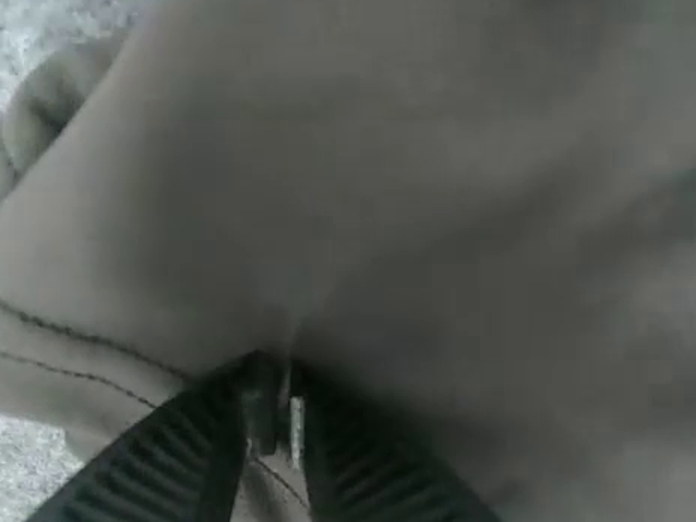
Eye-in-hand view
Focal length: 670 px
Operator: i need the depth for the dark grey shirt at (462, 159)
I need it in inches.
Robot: 4.9 inches
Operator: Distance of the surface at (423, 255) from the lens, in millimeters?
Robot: 131 millimeters
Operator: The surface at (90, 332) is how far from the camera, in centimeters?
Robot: 13.9 centimeters
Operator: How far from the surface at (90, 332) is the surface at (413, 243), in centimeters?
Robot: 6.9 centimeters
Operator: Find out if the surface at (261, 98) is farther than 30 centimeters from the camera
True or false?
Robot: false
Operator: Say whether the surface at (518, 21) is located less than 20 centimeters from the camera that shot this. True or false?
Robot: true
